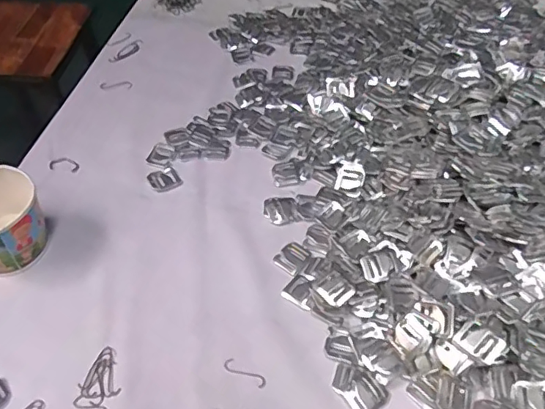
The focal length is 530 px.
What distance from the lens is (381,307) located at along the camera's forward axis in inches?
19.30

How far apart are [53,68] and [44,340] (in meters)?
0.729

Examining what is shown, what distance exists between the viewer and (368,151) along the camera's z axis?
1.995 ft

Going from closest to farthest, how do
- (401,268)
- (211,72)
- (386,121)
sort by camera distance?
(401,268), (386,121), (211,72)

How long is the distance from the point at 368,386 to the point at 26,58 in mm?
970

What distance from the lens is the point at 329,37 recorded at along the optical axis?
79.7 cm

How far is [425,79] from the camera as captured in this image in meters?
0.657

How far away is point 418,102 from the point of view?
0.633 meters

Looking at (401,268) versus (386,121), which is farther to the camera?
(386,121)

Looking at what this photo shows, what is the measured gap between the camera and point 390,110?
64.4 centimetres

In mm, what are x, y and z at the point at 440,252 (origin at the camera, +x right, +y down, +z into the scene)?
(156, 45, 501)

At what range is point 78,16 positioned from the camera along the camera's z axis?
1152mm

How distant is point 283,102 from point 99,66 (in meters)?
0.284

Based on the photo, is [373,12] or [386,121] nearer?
[386,121]

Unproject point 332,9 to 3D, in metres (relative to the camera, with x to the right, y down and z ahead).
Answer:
(0.098, -0.317, 0.864)

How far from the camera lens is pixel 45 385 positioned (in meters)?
0.450

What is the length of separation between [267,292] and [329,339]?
0.075 m

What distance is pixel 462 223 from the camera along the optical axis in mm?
514

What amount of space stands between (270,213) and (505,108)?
29.1 centimetres

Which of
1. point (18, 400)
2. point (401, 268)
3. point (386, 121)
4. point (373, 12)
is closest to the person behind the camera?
point (18, 400)

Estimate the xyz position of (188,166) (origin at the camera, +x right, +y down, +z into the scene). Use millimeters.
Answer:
(-101, -46, 630)

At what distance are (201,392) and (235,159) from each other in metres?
0.289

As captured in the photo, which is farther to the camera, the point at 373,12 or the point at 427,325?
the point at 373,12
